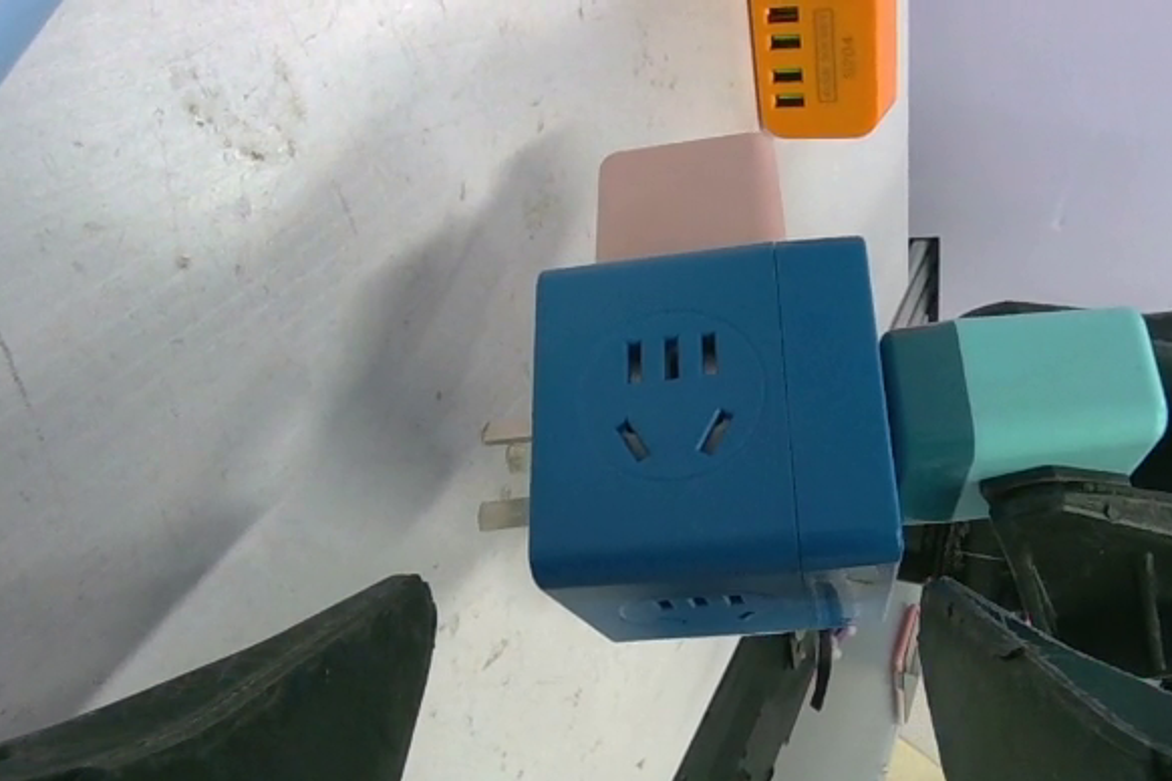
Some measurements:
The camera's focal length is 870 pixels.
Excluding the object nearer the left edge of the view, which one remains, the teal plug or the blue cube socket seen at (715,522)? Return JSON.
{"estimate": "the teal plug"}
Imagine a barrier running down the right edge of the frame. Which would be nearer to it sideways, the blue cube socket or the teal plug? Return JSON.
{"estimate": "the teal plug"}
